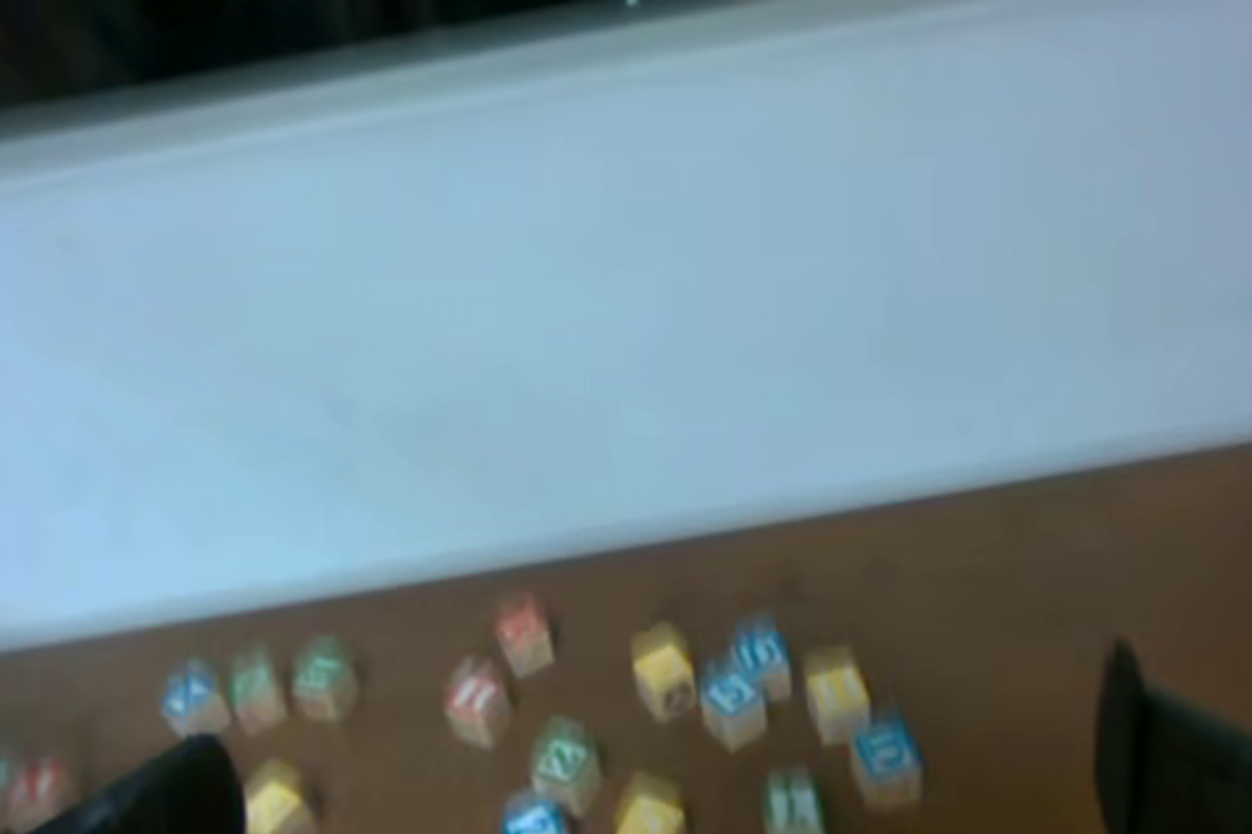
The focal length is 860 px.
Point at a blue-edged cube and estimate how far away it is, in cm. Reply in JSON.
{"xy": [887, 761], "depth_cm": 47.6}
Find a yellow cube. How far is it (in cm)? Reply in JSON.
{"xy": [664, 672], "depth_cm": 55.0}
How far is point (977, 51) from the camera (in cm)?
54.1
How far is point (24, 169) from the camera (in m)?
0.528
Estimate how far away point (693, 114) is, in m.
0.544
